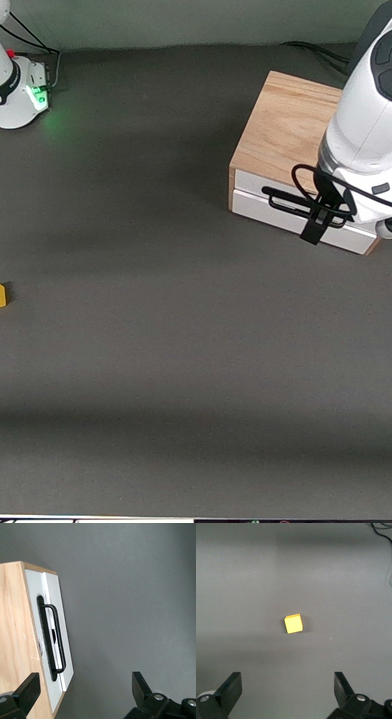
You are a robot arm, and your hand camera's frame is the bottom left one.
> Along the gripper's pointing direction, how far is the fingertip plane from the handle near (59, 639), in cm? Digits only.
20.4
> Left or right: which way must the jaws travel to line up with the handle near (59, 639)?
left
